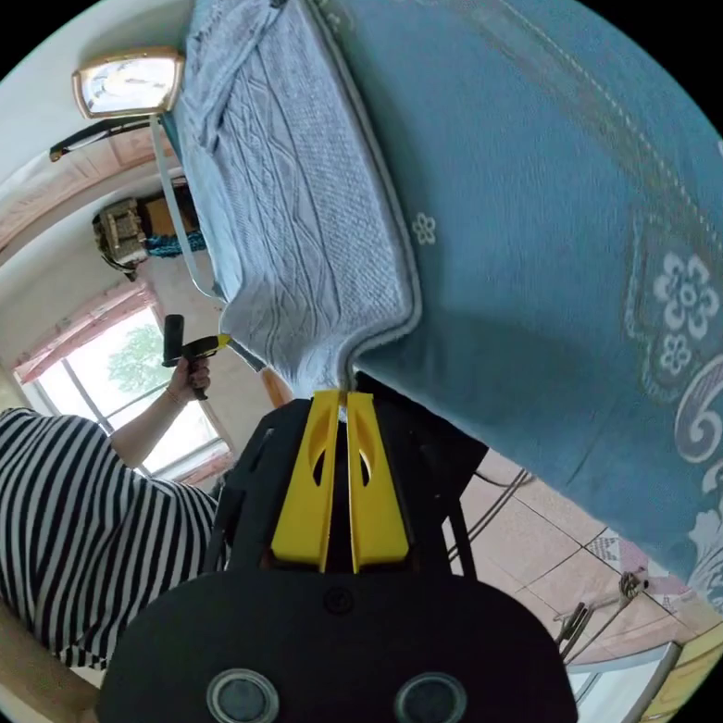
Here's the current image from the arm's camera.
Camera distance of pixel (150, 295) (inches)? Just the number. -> 86.4
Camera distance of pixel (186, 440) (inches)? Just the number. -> 127.4
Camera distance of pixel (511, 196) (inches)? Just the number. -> 4.6
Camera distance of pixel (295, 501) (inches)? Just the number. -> 2.5
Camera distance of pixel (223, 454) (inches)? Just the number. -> 132.7
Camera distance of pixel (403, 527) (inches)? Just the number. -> 2.4
